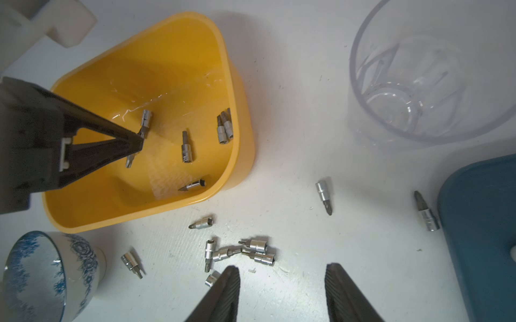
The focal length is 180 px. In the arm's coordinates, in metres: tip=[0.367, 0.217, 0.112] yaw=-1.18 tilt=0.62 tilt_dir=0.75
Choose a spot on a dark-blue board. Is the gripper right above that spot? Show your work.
Dark-blue board: at (477, 193)
Spot straight below the gripper: (292, 228)
Offset right in the image ~ 0.158 m
Offset up in the image ~ 0.035 m
Image right, in the arm's axes = (cos(yaw), sin(yaw)) = (cos(-1.18), sin(-1.18)) = (0.381, -0.925)
Image up, in the arm's axes = (-sin(yaw), cos(yaw)) = (0.925, 0.381)
Move = offset right * image right + offset up * image up = 0.158 * (0.381, -0.925) + 0.035 * (0.925, 0.381) = (0.093, -0.133) m
Target = tip + move = (0.367, 0.217) + (0.093, -0.133) = (0.460, 0.084) m
Distance to move = sqrt(0.093**2 + (-0.133)**2) = 0.162 m
Lined up (within 0.02 m)? 0.162 >= 0.02, so no
